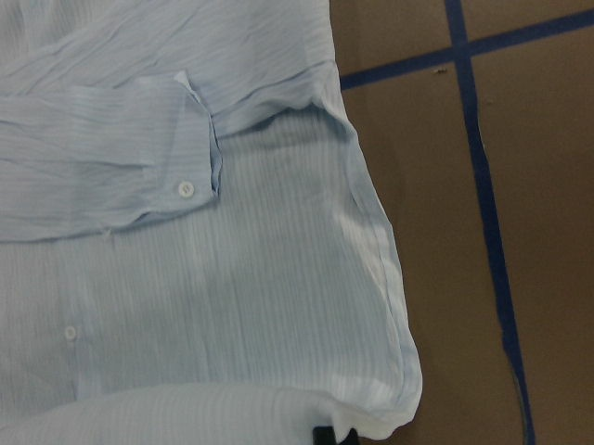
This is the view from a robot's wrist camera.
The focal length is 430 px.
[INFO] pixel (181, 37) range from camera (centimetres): 34
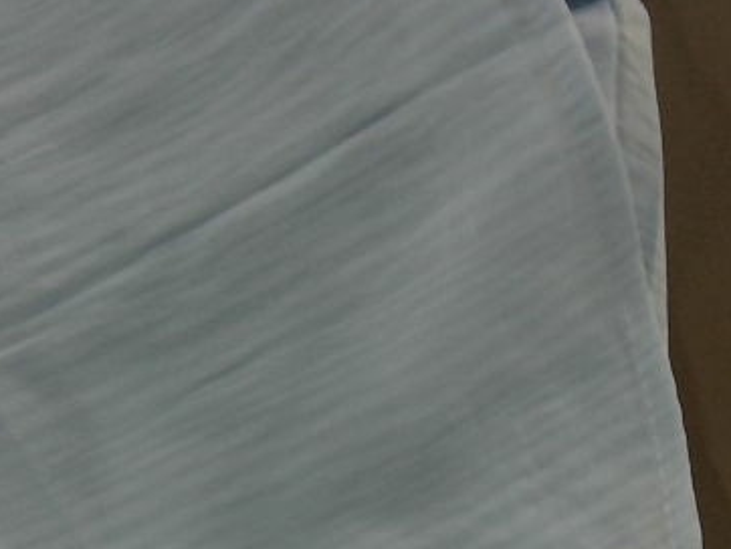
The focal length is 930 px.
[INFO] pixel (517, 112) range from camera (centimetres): 18
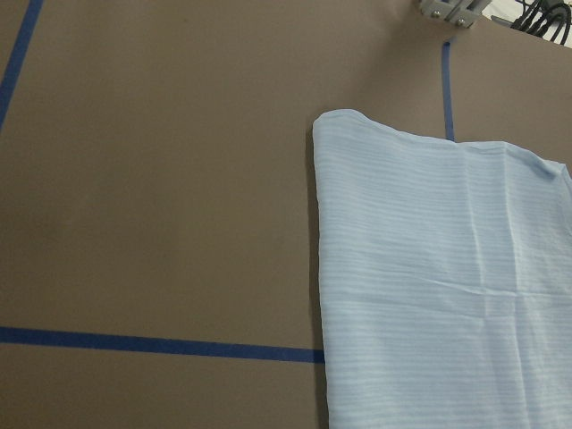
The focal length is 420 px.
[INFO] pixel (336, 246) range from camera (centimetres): 34
